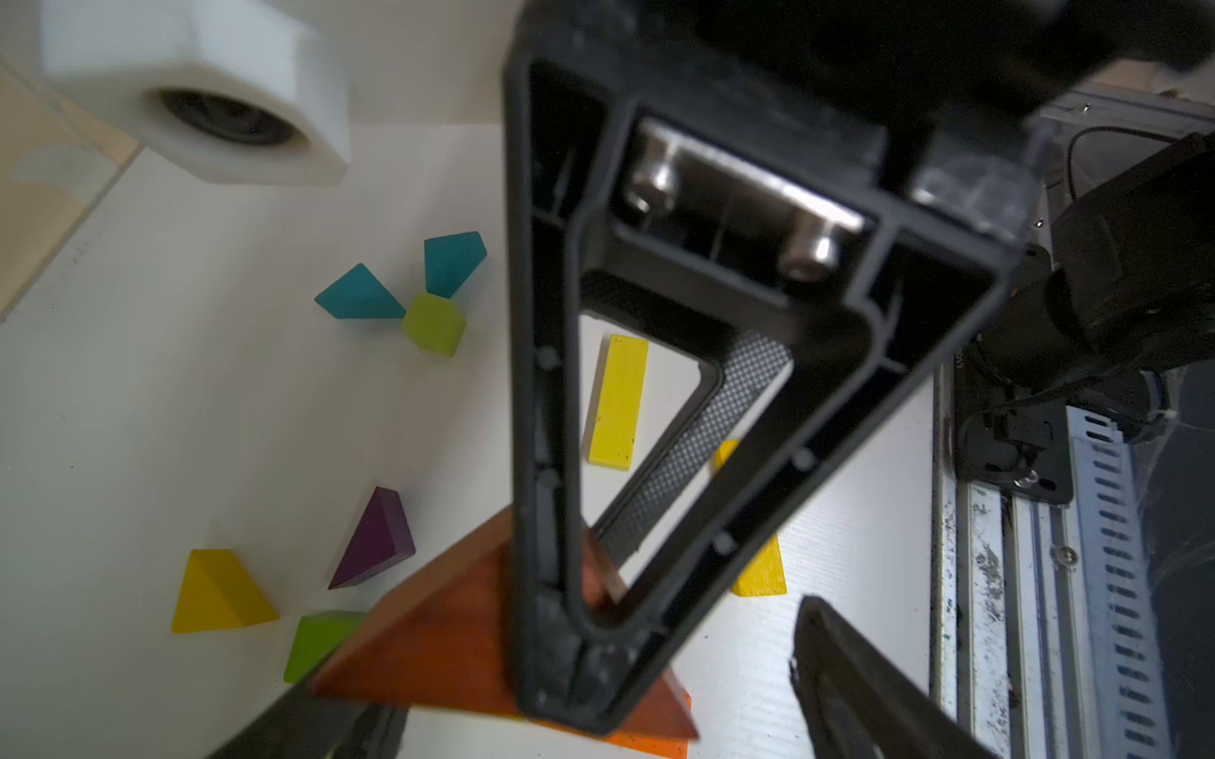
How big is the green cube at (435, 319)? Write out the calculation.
Actual span ≈ 3.7 cm
Opposite edges: (424, 348), (444, 298)
Apparent span = √((444 - 424)² + (348 - 298)²) = 54 px
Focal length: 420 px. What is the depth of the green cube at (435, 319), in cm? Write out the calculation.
Depth = focal length · actual span / apparent span = 420 · 3.7 / 54 = 28.8 cm
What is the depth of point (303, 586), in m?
0.267
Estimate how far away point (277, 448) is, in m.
0.296
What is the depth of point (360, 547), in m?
0.250
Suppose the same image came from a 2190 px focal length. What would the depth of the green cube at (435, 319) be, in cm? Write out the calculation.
Depth = focal length · actual span / apparent span = 2190 · 3.7 / 54 = 150.1 cm
